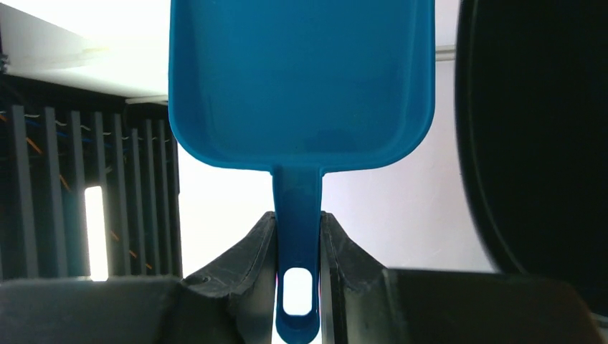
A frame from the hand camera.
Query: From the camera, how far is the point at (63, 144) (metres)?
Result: 1.942
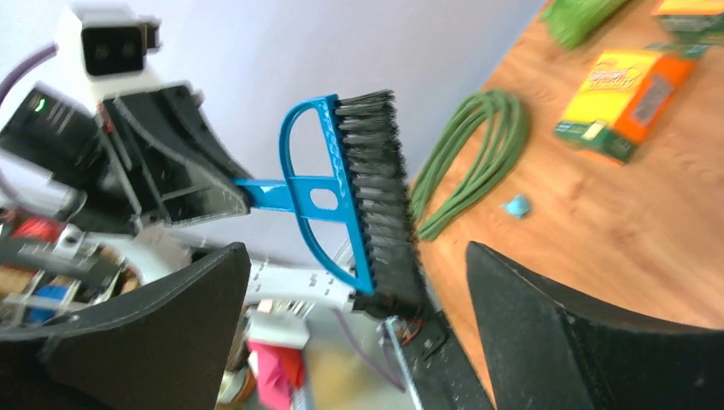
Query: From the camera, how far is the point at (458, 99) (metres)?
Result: 0.801
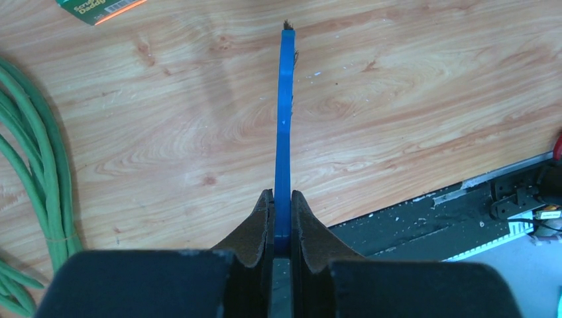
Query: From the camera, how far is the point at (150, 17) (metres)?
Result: 0.328
